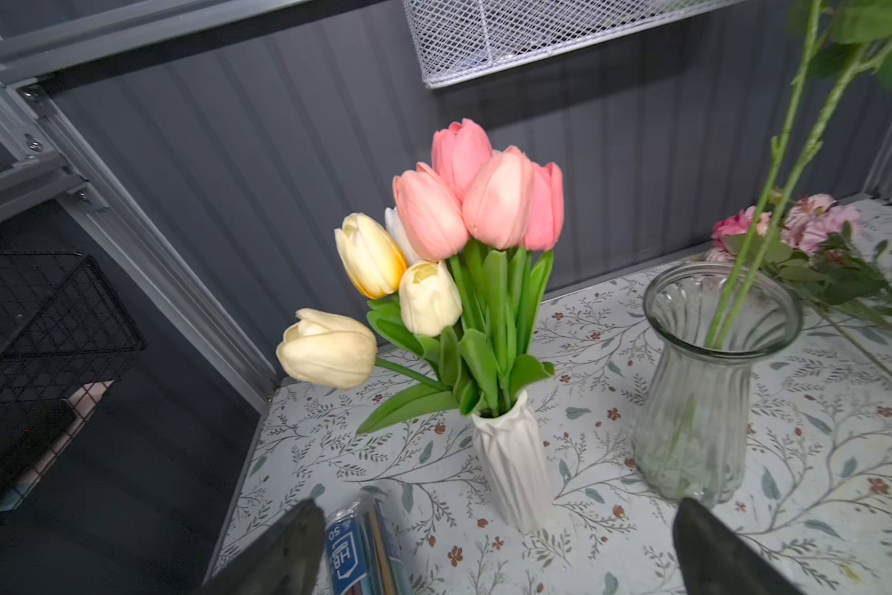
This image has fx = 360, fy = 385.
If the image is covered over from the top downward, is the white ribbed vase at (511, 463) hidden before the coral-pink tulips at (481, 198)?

no

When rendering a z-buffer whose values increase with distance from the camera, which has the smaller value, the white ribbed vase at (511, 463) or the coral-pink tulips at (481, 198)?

the coral-pink tulips

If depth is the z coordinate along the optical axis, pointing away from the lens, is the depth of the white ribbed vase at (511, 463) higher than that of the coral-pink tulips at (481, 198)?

yes

